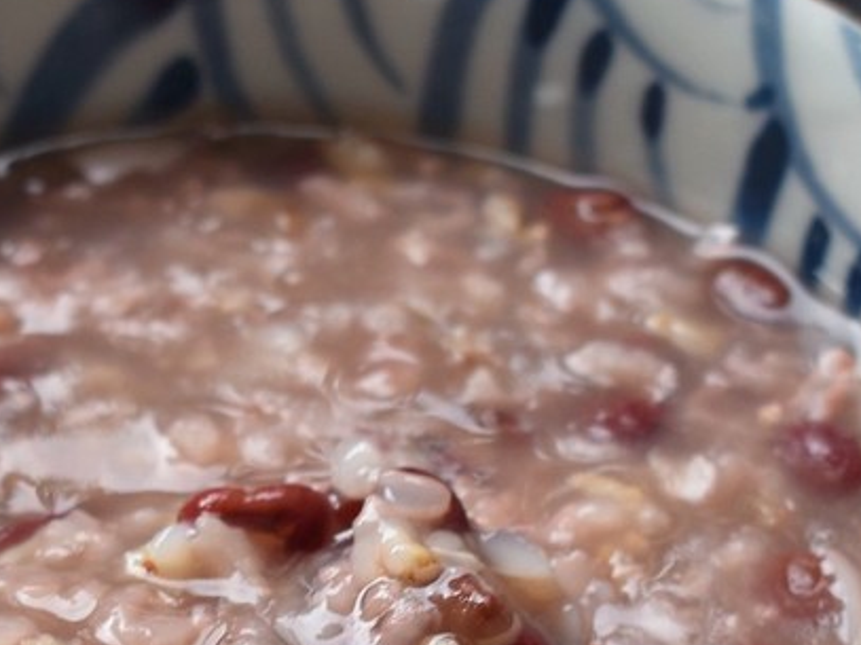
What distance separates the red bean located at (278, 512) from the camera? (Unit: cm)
25.4 centimeters
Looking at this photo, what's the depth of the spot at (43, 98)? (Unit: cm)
30.3 centimeters
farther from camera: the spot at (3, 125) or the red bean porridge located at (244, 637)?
the spot at (3, 125)
